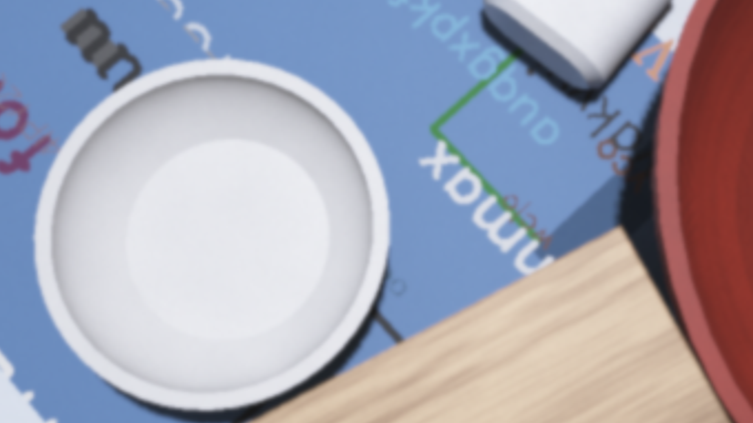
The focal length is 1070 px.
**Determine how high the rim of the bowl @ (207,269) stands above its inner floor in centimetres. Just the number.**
1.6

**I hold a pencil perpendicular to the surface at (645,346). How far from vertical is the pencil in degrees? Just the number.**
0

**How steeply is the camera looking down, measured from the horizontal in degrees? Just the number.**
80

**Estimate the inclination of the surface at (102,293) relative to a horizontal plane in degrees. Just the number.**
43

